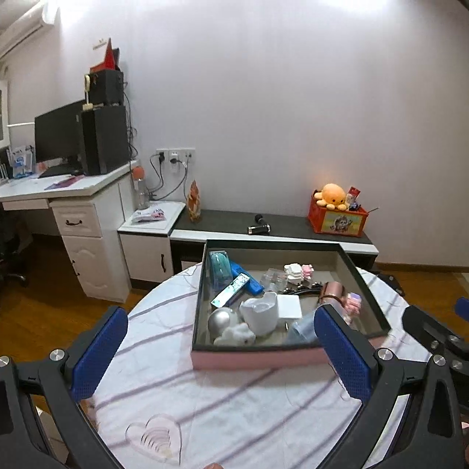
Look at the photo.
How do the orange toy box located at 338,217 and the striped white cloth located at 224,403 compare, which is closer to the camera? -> The striped white cloth is the nearer one.
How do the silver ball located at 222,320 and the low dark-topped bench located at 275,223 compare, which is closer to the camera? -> The silver ball is the nearer one.
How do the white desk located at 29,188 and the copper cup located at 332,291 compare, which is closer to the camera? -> The copper cup is the nearer one.
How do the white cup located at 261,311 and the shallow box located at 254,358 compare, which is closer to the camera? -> The shallow box is the nearer one.
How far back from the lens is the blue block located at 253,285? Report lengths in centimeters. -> It's roughly 38.3 cm from the lens.
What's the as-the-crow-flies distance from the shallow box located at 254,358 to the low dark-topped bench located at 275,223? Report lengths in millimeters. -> ~1102 mm
